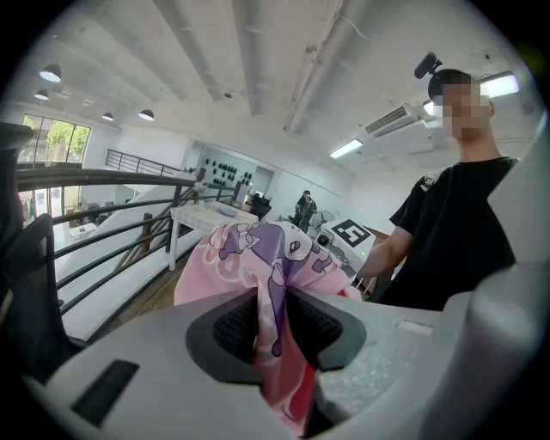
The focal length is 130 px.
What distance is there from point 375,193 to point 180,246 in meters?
4.697

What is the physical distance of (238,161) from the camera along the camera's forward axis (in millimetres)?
4526

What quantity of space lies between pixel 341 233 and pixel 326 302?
0.499ft

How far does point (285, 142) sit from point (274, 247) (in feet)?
15.632

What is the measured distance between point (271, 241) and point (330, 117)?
3772mm

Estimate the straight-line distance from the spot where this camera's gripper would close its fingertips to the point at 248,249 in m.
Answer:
0.042

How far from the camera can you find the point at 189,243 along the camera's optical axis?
5.753 feet

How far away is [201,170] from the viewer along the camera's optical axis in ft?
13.340

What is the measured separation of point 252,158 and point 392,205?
4.364 m

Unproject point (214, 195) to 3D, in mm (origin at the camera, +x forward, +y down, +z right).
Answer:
(2461, -541, -1211)

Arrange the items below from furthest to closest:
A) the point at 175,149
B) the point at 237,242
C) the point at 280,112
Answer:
the point at 175,149, the point at 280,112, the point at 237,242

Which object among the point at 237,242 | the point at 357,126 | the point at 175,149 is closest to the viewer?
the point at 237,242

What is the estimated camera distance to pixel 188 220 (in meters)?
1.075

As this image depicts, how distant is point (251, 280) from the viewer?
10.3cm

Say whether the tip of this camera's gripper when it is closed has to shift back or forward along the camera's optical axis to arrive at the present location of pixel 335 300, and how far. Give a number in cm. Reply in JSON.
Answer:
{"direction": "back", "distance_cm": 3.2}

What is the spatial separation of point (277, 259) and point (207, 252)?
0.070 m

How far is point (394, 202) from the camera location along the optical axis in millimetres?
2523

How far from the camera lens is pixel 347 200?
4.245 m

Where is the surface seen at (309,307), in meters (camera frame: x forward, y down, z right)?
(0.077, 0.057, 0.024)

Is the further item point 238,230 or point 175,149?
point 175,149

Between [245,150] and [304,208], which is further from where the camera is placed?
[245,150]

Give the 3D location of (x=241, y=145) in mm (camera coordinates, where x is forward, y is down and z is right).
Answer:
(3952, -2598, -1125)

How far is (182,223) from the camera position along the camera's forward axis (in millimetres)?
1079

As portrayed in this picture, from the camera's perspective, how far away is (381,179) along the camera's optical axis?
119.55 inches

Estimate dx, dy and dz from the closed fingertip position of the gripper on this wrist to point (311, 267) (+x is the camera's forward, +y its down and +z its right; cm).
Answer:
(0.6, -1.1, 2.7)

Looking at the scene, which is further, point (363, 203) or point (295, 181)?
point (295, 181)

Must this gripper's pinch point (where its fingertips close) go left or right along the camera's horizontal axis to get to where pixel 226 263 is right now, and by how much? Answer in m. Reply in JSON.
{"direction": "left", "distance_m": 0.052}
